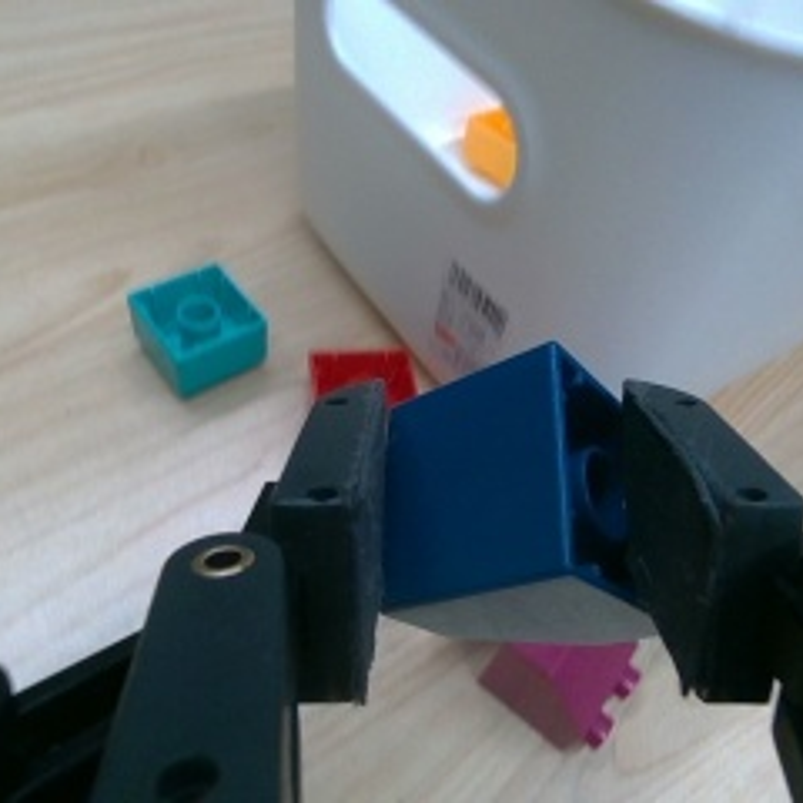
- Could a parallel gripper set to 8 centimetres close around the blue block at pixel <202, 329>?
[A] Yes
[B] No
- [A] Yes
